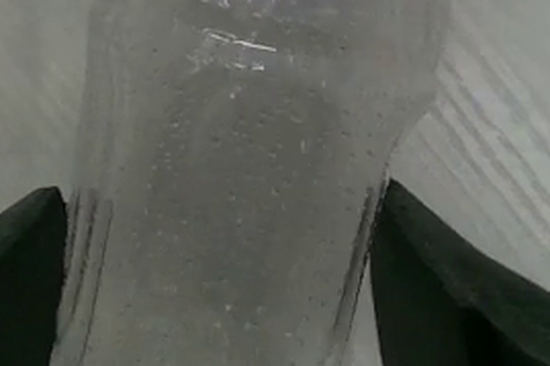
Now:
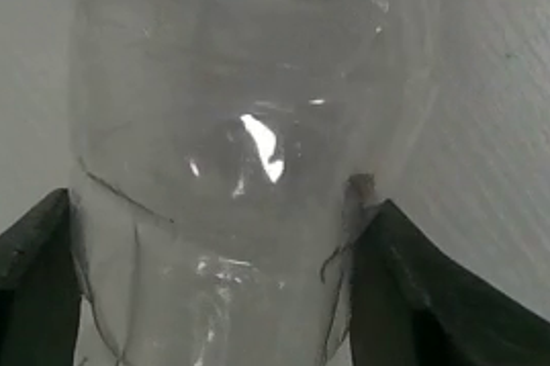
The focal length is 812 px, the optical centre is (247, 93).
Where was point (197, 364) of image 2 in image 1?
out of view
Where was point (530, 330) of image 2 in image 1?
on the gripper
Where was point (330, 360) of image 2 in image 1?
out of view
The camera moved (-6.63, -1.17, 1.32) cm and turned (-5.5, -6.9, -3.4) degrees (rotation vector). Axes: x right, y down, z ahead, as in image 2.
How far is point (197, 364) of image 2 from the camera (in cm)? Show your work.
Match in image 1: out of view, so can't triangulate
Depth ~ 16.0 cm
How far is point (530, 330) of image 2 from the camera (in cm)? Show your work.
Match in image 1: it moves with the camera, so can't triangulate
Depth ~ 8.1 cm
